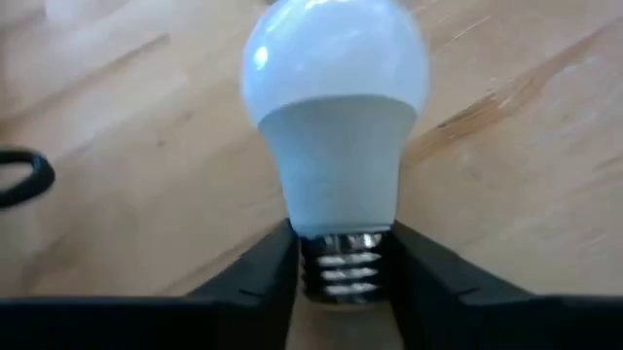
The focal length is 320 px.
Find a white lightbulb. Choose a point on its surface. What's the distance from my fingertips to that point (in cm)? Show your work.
Where the fingertips would meet: pixel (342, 233), depth ≈ 11.0 cm
White lightbulb: pixel (336, 72), depth ≈ 7.5 cm
Ahead = object depth − fingertip depth = 7.5 − 11.0 = -3.5 cm
Right of the fingertips ≈ -0.5 cm
Down from the fingertips ≈ -4.4 cm
Straight-line distance = √(ahead² + right² + down²) = √((-3.5)² + (-0.5)² + (-4.4)²) = 5.6 cm
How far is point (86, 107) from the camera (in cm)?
16.5
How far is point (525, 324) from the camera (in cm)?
4.3
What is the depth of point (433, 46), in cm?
13.3
